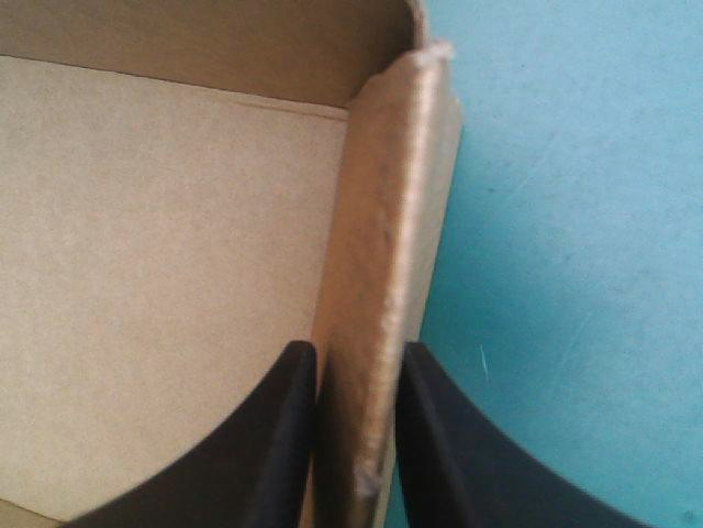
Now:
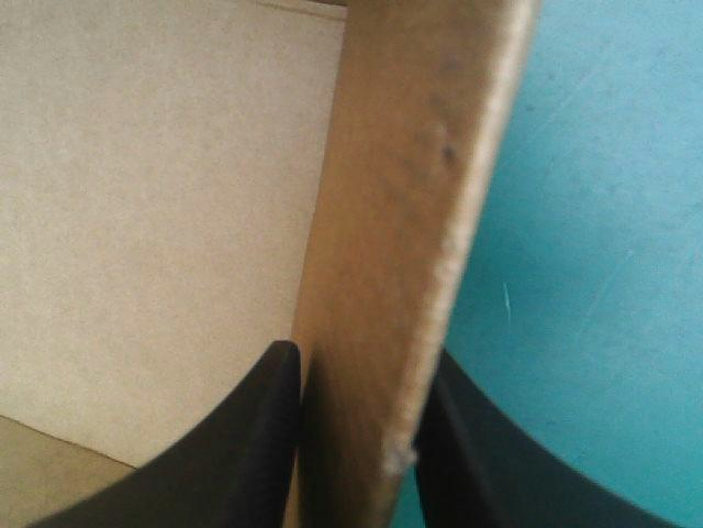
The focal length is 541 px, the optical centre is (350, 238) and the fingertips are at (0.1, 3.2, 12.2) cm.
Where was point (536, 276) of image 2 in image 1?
[508, 337]
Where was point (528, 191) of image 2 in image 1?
[496, 261]
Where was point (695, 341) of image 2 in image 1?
[654, 395]
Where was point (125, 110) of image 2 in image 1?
[124, 198]
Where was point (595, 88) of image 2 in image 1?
[546, 173]
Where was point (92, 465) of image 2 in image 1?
out of view
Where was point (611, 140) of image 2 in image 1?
[562, 216]
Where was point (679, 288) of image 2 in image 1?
[635, 346]
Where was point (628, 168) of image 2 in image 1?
[580, 240]
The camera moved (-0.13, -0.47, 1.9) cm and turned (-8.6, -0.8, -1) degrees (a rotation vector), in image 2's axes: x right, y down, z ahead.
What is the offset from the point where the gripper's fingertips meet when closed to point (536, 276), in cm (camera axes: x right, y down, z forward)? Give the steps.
In image 1: (508, 337)
Lens distortion: small
With the camera's turn undone = (508, 337) rotated by (8.6, 0.8, 1) degrees = (513, 258)
Disparity in x = 513 - 536 = -23 px
Pixels from centre = 513 - 350 = 163 px
Depth = (focal length * move right - pixels from centre * move ahead) / disparity = (541 * (-0.13) - 163 * 1.9) / (-23) = (-70.33 - 309.7) / (-23) = -380.03 / (-23) = 16.5 cm
Right of the camera = (x - centre x) * depth / focal length = (536 - 350) * 16.5 / 541 = 5.7 cm
Down from the camera = (y - centre y) * depth / focal length = (276 - 238) * 16.5 / 541 = 1.2 cm
From the fingertips = (right, down, depth) - fingertips = (5.7, 1.2, 16.5) - (0.1, 3.2, 12.2) = (5.6, -2.0, 4.3) cm
Between the fingers? no
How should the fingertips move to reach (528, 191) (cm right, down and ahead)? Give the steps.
In image 1: (496, 261)
Lens distortion: small
With the camera's turn undone = (496, 261) rotated by (8.6, 0.8, 1) degrees = (505, 182)
Disparity in x = 505 - 528 = -23 px
Pixels from centre = 505 - 350 = 155 px
Depth = (focal length * move right - pixels from centre * move ahead) / disparity = (541 * (-0.13) - 155 * 1.9) / (-23) = (-70.33 - 294.5) / (-23) = -364.83 / (-23) = 15.9 cm
Right of the camera = (x - centre x) * depth / focal length = (528 - 350) * 15.9 / 541 = 5.2 cm
Down from the camera = (y - centre y) * depth / focal length = (191 - 238) * 15.9 / 541 = -1.4 cm
From the fingertips = (right, down, depth) - fingertips = (5.2, -1.4, 15.9) - (0.1, 3.2, 12.2) = (5.1, -4.6, 3.7) cm
Between the fingers? no
